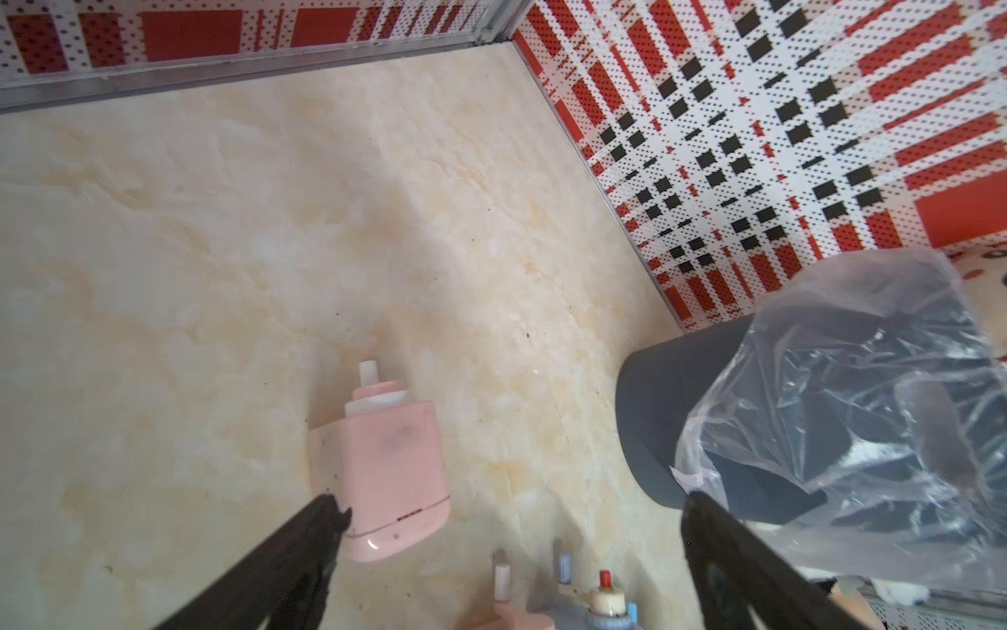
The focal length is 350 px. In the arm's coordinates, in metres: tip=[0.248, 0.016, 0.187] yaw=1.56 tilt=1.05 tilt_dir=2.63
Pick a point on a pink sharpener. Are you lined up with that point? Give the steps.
Pink sharpener: at (390, 464)
Going straight down, the gripper lands at: (369, 494)
Offset right in the image ≈ 0.008 m
Offset up in the image ≈ 0.012 m
Image right, in the arm's axes = (cos(yaw), sin(yaw)) = (cos(1.56), sin(1.56)) = (0.011, 1.000)
Image up, in the arm's axes = (-sin(yaw), cos(yaw)) = (-1.000, 0.011)
Move = offset right × image right + offset up × image up = 0.008 × (0.011, 1.000) + 0.012 × (-1.000, 0.011) = (-0.012, 0.008) m
Target = tip + move = (0.248, 0.016) + (-0.012, 0.008) = (0.236, 0.024) m
Distance to move = √((-0.012)² + 0.008²) = 0.014 m
Lined up (within 0.02 m)? 0.014 < 0.02, so yes
